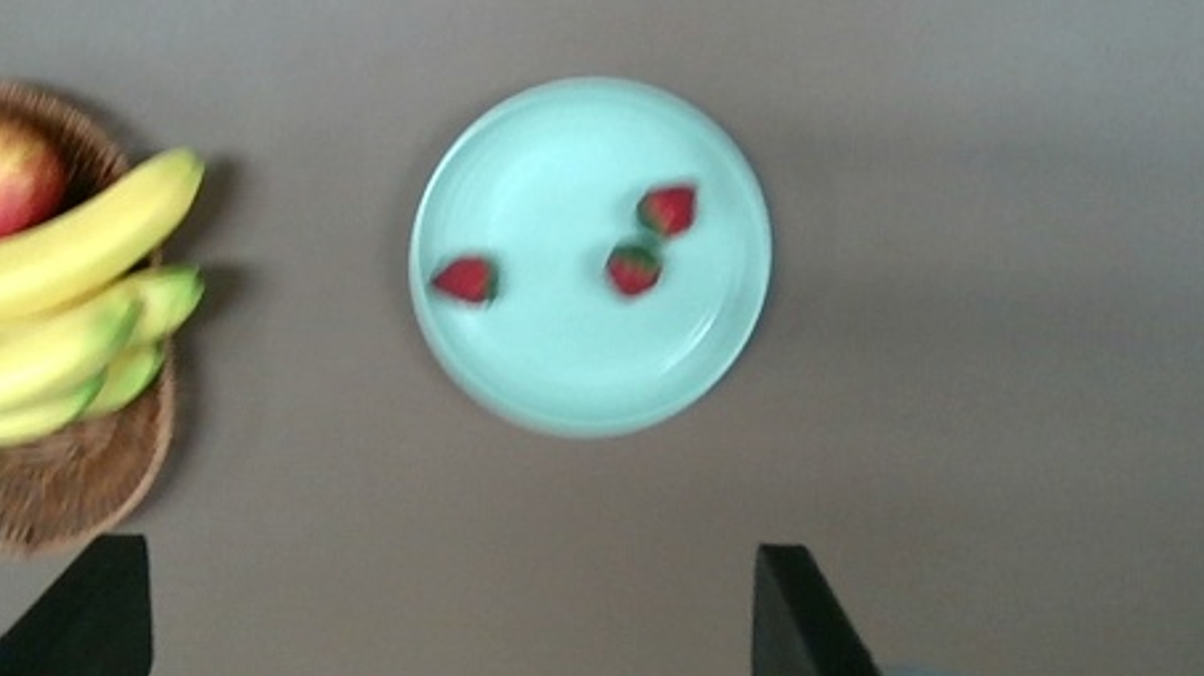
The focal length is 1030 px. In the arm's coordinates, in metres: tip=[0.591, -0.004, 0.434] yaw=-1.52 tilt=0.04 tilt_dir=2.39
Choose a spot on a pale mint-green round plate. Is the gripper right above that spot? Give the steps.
Pale mint-green round plate: pixel (537, 189)
Going straight down, the gripper lands at: (524, 234)
Error right in the image ≈ 0.008 m
Error up in the image ≈ 0.027 m
Image right, in the arm's axes = (cos(yaw), sin(yaw)) = (cos(-1.52), sin(-1.52)) = (0.051, -0.999)
Image up, in the arm's axes = (-sin(yaw), cos(yaw)) = (0.999, 0.051)
Move = error right × image right + error up × image up = 0.008 × (0.051, -0.999) + 0.027 × (0.999, 0.051) = (0.027, -0.007) m
New position = tip + move = (0.591, -0.004) + (0.027, -0.007) = (0.618, -0.011) m
Distance to move = √(0.027² + (-0.007)²) = 0.028 m
Lined up (within 0.02 m)? 0.028 ≥ 0.02, so no
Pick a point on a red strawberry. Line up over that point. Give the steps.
Red strawberry: pixel (470, 277)
Going straight down, the gripper lands at: (524, 234)
Error right in the image ≈ -0.030 m
Error up in the image ≈ -0.020 m
Image right, in the arm's axes = (cos(yaw), sin(yaw)) = (cos(-1.52), sin(-1.52)) = (0.051, -0.999)
Image up, in the arm's axes = (-sin(yaw), cos(yaw)) = (0.999, 0.051)
Move = error right × image right + error up × image up = -0.030 × (0.051, -0.999) + (-0.020) × (0.999, 0.051) = (-0.022, 0.029) m
New position = tip + move = (0.591, -0.004) + (-0.022, 0.029) = (0.569, 0.025) m
Distance to move = √((-0.022)² + 0.029²) = 0.036 m
Lined up already (within 0.02 m)? 0.036 ≥ 0.02, so no
